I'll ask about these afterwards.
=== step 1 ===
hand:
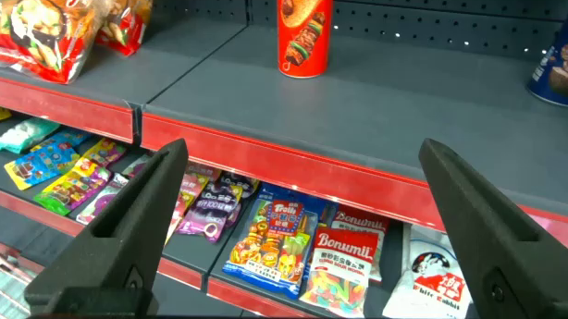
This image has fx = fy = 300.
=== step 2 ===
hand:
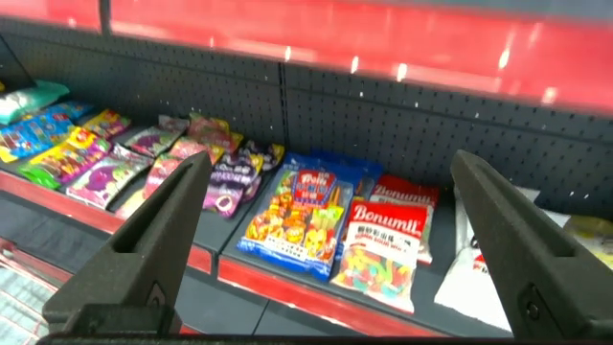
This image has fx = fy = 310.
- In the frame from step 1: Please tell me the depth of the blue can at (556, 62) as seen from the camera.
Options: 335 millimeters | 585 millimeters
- 335 millimeters
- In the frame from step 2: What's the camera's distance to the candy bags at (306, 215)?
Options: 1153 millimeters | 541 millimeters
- 541 millimeters
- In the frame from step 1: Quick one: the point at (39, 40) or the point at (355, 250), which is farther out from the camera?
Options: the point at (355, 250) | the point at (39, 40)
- the point at (355, 250)
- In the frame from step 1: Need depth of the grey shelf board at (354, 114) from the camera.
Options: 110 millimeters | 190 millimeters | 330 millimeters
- 330 millimeters
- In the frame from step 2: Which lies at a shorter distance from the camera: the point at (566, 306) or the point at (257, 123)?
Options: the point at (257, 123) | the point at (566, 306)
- the point at (566, 306)
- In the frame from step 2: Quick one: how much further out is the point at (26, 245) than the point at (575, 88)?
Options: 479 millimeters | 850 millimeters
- 850 millimeters
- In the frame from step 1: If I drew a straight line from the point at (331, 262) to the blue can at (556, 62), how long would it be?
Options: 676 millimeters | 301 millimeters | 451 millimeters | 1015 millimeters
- 451 millimeters
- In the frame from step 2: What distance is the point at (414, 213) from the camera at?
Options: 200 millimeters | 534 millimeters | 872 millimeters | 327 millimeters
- 534 millimeters
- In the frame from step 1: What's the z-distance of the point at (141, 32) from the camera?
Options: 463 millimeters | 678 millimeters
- 463 millimeters
